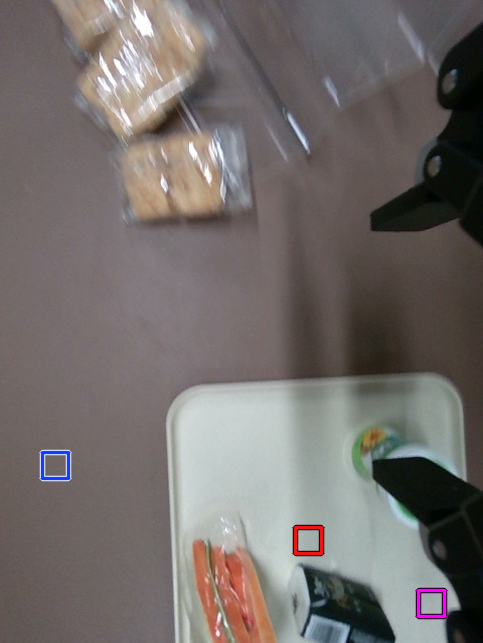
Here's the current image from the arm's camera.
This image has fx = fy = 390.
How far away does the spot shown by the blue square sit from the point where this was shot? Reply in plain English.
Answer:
The camera is 345 mm from the spot shown by the blue square.
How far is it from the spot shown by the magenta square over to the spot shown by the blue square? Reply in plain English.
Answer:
They're about 367 mm apart.
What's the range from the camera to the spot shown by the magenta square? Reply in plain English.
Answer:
Maybe 354 mm.
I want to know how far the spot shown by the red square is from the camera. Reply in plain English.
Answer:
Roughly 351 mm from the viewpoint.
